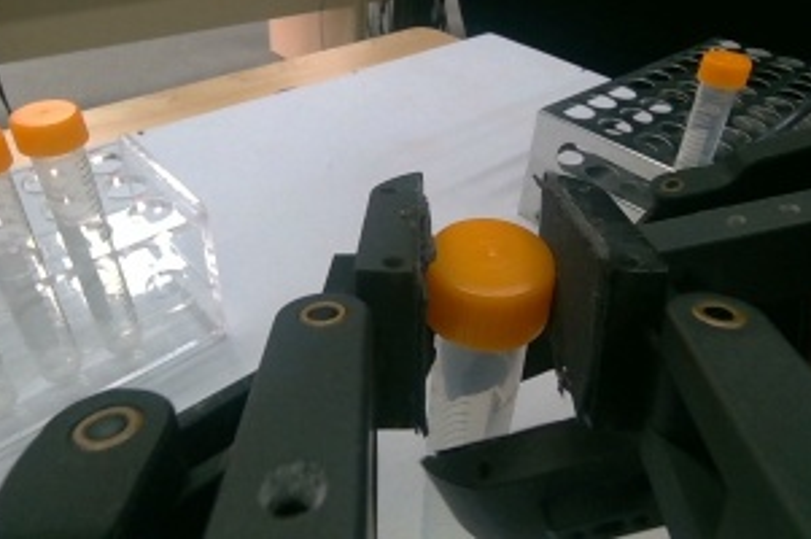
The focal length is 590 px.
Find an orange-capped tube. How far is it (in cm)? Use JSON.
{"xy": [491, 268], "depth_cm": 9.7}
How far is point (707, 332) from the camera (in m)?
0.067
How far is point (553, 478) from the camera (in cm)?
9.1
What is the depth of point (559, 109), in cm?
33.9
